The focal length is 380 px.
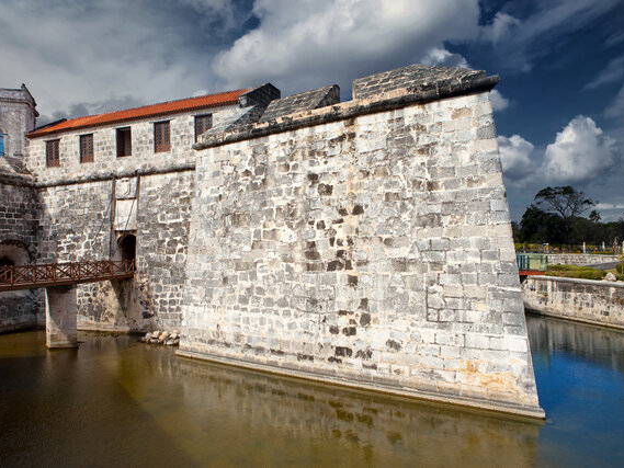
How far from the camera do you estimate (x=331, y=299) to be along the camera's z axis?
844 centimetres

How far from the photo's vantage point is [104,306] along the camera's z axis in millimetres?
14507

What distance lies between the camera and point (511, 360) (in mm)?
6690

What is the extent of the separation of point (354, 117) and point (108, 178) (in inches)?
433

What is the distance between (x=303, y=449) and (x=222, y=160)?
742 cm

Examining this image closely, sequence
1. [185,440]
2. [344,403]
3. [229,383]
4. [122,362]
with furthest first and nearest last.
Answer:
[122,362] > [229,383] > [344,403] > [185,440]

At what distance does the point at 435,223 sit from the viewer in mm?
7408

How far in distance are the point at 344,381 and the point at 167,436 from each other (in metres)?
3.61

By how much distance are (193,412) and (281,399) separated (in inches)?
66.8

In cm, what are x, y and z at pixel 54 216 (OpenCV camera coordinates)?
(-1066, -73, 1582)

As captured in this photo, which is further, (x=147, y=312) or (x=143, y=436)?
(x=147, y=312)

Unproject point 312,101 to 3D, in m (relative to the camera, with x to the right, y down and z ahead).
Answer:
(0.00, -3.55, 10.27)

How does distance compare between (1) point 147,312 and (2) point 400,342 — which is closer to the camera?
(2) point 400,342

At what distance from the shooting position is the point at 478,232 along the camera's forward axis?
7.04 meters

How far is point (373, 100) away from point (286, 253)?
3.95 m

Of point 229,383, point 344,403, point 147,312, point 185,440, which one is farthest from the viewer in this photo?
point 147,312

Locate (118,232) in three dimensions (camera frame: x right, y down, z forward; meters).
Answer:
(-7.41, -0.05, 14.70)

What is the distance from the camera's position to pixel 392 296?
7758 mm

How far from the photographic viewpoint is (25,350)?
12.0 metres

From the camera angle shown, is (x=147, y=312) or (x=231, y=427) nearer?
(x=231, y=427)

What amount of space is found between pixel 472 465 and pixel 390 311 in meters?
2.98

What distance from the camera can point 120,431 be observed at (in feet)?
21.1

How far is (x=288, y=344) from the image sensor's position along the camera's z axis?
29.5ft
